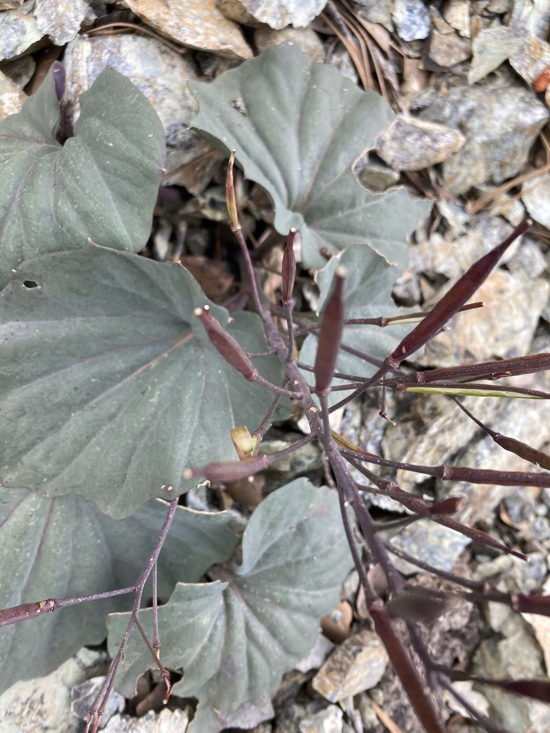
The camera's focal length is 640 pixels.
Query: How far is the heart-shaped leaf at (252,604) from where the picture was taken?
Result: Looking through the camera, the heart-shaped leaf at (252,604) is about 240mm away.
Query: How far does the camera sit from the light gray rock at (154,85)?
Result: The light gray rock at (154,85) lies at roughly 244mm from the camera.
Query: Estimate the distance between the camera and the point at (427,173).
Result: The camera is separated from the point at (427,173) by 305mm.
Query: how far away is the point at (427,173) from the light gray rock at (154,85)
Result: Going straight from the light gray rock at (154,85) to the point at (427,173) covers 135mm.
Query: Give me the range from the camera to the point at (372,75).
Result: The depth of the point at (372,75) is 289mm.
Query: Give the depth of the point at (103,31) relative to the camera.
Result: The camera's distance to the point at (103,31) comes out to 243mm.
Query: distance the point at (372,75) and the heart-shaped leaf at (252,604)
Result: Measured in 3D, the distance from the point at (372,75) to the heart-shaped leaf at (252,604) is 233mm.
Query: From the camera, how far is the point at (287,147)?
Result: The distance from the camera to the point at (287,147) is 247mm.
